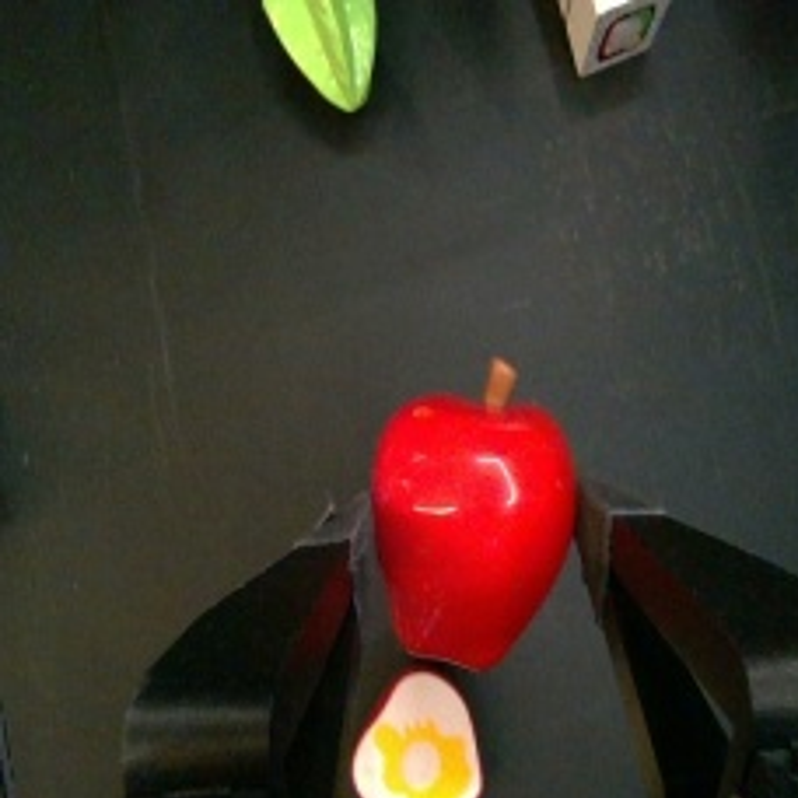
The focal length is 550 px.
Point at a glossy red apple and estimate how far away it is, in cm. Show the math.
Position in the image: (477, 526)
Edge pixels: (372, 514), (575, 514)
Span in the image = 575 - 372 = 203 px
Actual span ~ 4.8 cm
Distance from the camera = focal length * actual span / span in the image = 550 * 4.8 / 203 = 13.0 cm
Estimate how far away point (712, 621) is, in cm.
8.1
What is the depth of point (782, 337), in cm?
27.8
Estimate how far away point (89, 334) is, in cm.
29.3
